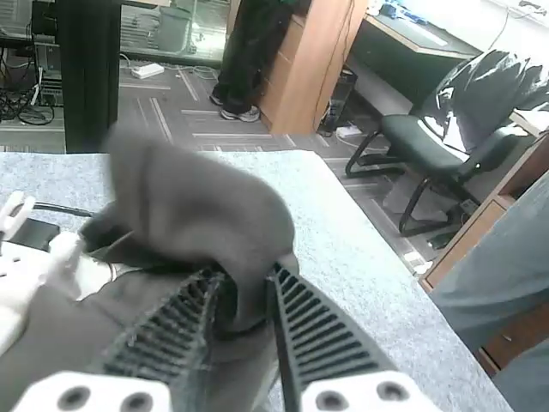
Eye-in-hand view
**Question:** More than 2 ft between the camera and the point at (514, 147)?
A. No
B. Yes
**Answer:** B.

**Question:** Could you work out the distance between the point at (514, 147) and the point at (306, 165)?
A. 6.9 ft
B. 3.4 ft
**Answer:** B.

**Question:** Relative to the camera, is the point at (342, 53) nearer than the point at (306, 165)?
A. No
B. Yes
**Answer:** A.

